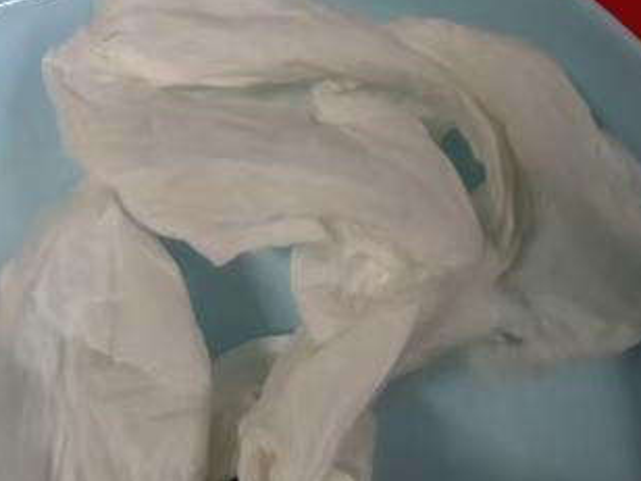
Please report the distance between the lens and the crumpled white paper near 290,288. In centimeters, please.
That's 10.3 centimeters.
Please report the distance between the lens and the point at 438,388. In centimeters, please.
That's 10.2 centimeters.
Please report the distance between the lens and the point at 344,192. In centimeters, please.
That's 9.7 centimeters.
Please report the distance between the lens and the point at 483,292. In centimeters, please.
That's 9.8 centimeters.
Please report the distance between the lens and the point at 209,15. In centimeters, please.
That's 10.3 centimeters.
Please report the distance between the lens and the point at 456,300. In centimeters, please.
That's 9.7 centimeters.
